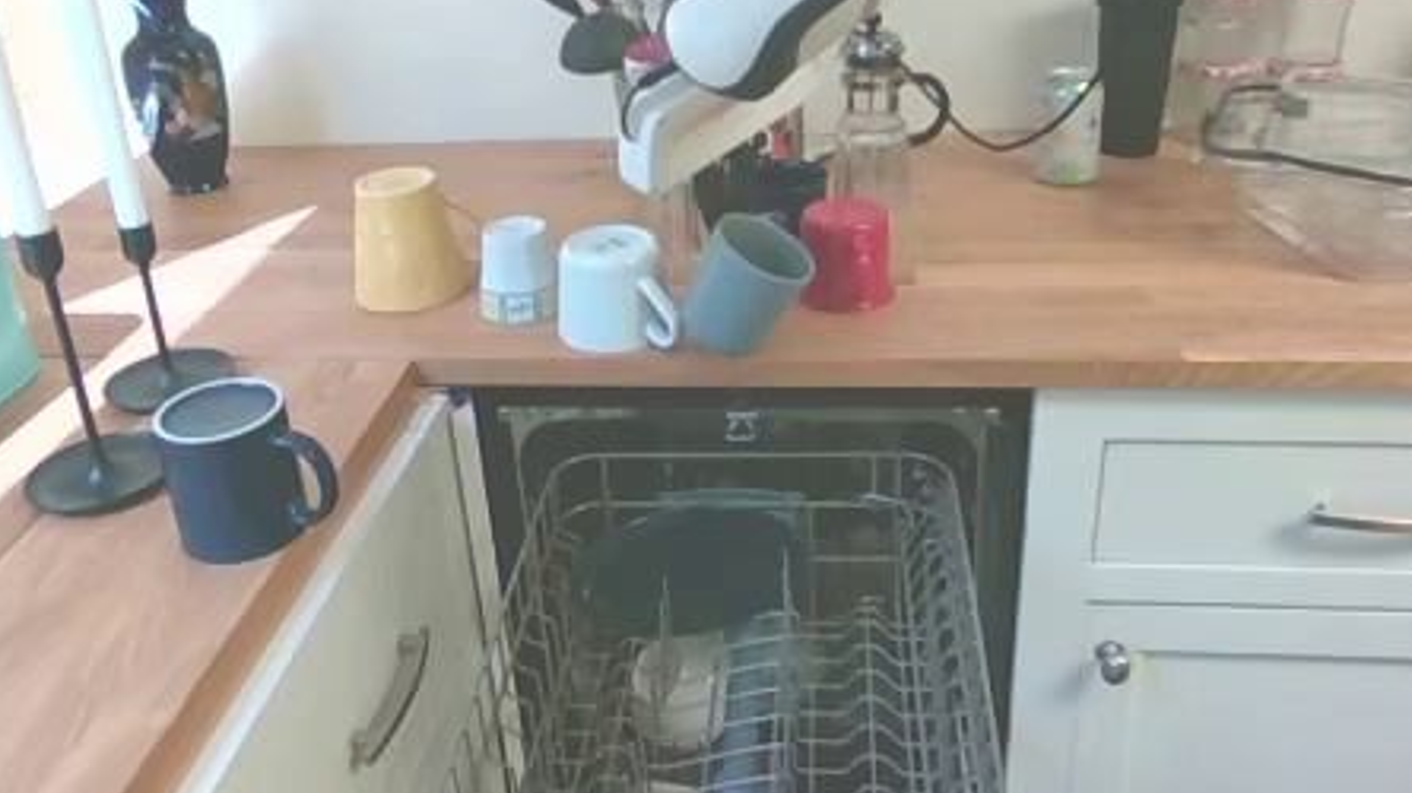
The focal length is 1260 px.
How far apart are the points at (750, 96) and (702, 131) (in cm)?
16.4
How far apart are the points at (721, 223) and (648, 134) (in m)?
0.153
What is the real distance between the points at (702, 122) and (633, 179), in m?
0.069
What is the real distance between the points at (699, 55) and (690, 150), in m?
0.180
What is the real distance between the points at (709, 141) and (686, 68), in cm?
17.3
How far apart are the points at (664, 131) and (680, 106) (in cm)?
2.2
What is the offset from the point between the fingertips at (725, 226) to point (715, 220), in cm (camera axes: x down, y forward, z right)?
-0.4, -2.3, -1.0
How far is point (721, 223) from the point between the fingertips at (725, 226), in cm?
2.8
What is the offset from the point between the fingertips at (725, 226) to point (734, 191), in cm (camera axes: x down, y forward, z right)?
-2.8, -2.4, 0.6
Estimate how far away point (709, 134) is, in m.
0.966
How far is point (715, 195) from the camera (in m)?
1.020
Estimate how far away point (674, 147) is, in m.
0.943
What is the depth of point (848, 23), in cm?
81.4
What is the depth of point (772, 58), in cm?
76.3
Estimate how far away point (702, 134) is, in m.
0.960
